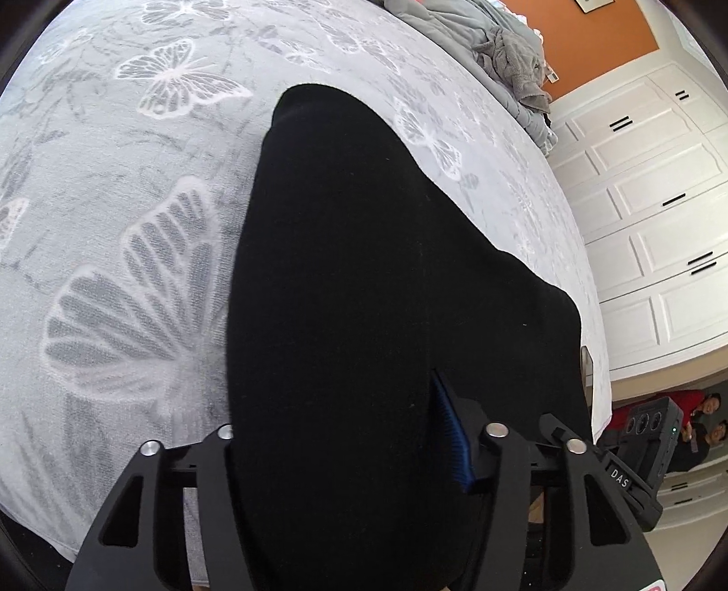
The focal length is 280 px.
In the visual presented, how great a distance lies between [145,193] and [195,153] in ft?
0.12

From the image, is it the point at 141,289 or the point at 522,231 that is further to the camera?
the point at 522,231

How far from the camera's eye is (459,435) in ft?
0.24

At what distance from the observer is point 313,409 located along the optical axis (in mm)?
70

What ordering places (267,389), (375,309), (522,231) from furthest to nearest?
(522,231), (375,309), (267,389)

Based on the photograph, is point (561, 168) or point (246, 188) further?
point (561, 168)

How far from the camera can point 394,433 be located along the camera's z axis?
79mm

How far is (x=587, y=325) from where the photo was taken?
53.0 cm

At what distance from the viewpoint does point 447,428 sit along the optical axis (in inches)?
3.27

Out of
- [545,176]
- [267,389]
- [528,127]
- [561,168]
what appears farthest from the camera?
[561,168]

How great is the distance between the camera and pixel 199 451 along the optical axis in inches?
2.41

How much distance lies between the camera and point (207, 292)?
0.11m

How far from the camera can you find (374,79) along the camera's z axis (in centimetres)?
27.2

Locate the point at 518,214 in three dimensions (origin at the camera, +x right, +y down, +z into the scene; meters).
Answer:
(0.238, -0.128, 0.381)

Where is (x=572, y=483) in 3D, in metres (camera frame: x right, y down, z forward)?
(0.053, 0.047, 0.045)

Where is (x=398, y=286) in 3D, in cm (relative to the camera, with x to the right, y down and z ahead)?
(1.2, -0.3, 10.0)

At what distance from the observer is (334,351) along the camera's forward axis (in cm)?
7.9

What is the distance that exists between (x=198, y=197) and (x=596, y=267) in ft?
6.39

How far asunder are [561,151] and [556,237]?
190.3 centimetres

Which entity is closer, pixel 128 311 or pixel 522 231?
pixel 128 311

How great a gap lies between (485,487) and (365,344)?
0.182ft

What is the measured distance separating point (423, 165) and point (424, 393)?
0.23 metres

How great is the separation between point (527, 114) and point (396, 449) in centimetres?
148.5
